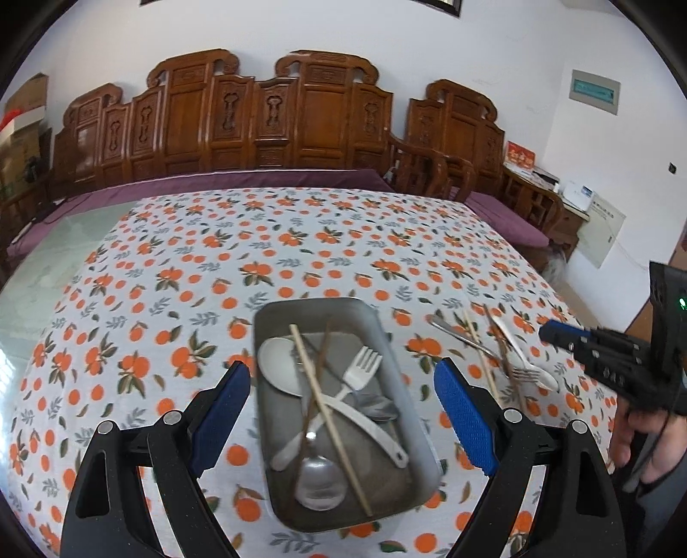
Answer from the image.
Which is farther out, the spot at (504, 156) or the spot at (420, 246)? spot at (504, 156)
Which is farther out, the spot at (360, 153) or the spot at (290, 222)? spot at (360, 153)
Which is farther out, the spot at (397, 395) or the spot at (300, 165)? spot at (300, 165)
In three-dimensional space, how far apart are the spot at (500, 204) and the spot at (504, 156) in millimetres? 424
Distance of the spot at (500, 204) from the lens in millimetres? 1256
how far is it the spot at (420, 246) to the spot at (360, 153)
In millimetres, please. 933
